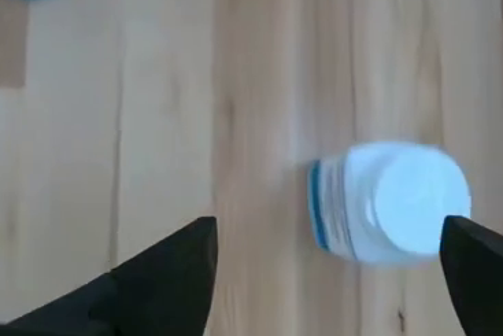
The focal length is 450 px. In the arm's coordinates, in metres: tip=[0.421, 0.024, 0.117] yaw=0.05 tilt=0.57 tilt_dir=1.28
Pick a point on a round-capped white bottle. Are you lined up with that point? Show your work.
Round-capped white bottle: at (388, 201)
Going straight down, the gripper lands at: (260, 238)
Gap right in the image ~ 0.031 m
Gap up in the image ~ 0.011 m
Image right, in the arm's axes = (cos(yaw), sin(yaw)) = (cos(0.05), sin(0.05)) = (0.999, 0.050)
Image up, in the arm's axes = (-sin(yaw), cos(yaw)) = (-0.050, 0.999)
Move = gap right * image right + gap up * image up = 0.031 * (0.999, 0.050) + 0.011 * (-0.050, 0.999) = (0.030, 0.013) m
Goal = tip + move = (0.421, 0.024) + (0.030, 0.013) = (0.451, 0.037) m
Length of the move = sqrt(0.030**2 + 0.013**2) = 0.033 m
Lined up (within 0.02 m)? 0.033 >= 0.02, so no
